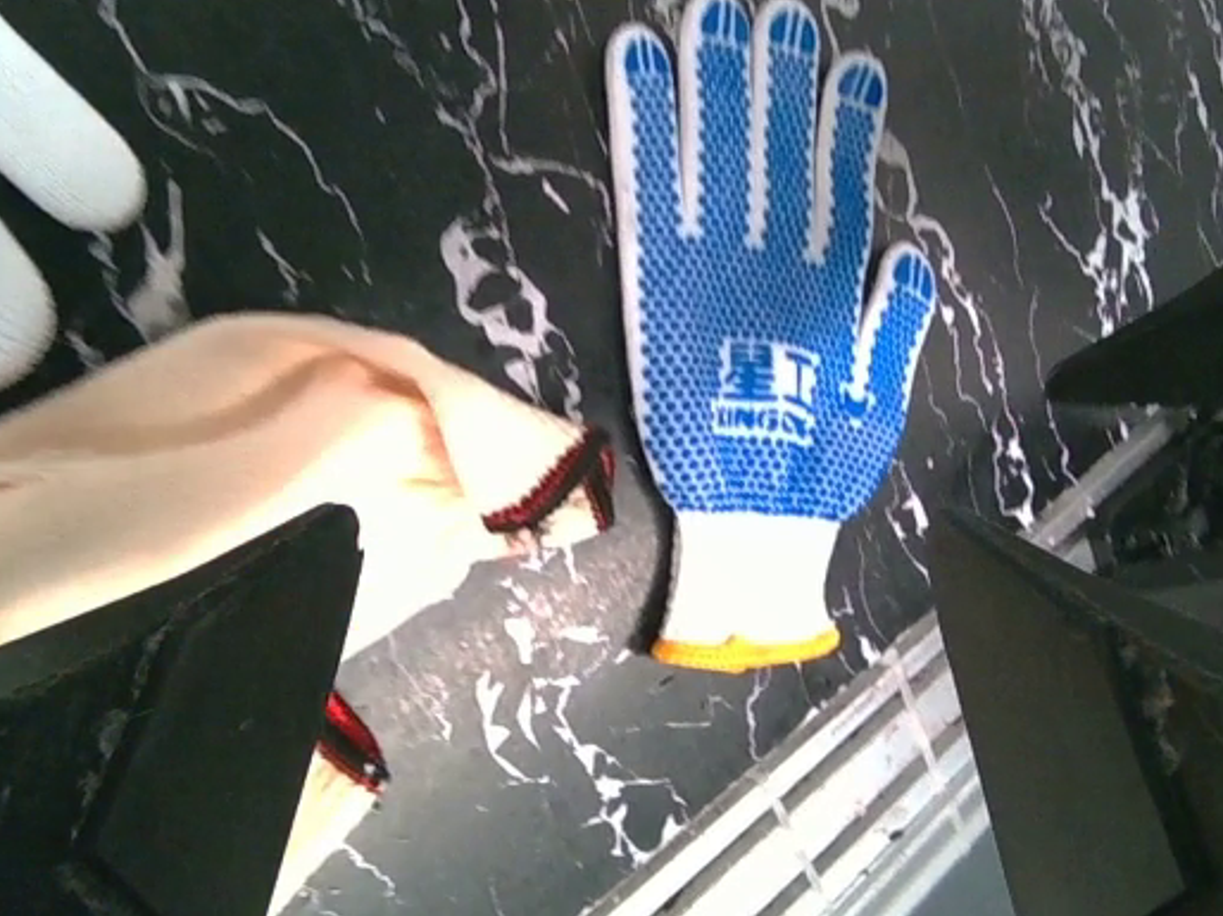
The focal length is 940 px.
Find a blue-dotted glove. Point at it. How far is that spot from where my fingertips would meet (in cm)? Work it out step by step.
Where the fingertips would meet: pixel (641, 527), depth ≈ 14.9 cm
Blue-dotted glove: pixel (772, 379), depth ≈ 30.7 cm
Ahead = object depth - fingertip depth = 30.7 - 14.9 = 15.8 cm
Right of the fingertips ≈ 4.2 cm
Down from the fingertips ≈ -2.9 cm
Total distance = √(ahead² + right² + down²) = √(15.8² + 4.2² + (-2.9)²) = 16.6 cm
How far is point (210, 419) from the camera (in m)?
0.207
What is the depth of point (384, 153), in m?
0.250
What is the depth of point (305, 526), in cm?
13.1
